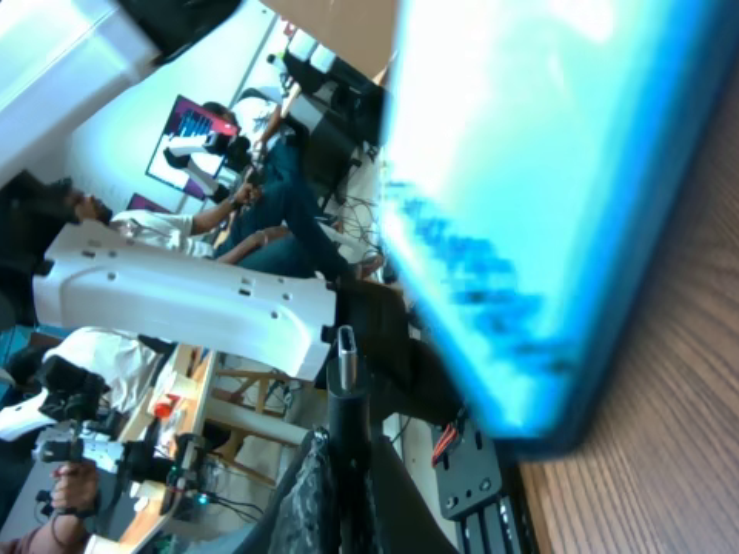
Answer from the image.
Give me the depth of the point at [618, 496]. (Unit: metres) 0.309 metres
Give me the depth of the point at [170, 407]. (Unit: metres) 1.706 metres
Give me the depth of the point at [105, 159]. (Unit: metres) 3.328 metres
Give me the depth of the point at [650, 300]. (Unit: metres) 0.348 metres
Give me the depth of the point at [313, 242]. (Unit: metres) 2.202 metres
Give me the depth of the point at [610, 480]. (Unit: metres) 0.317 metres
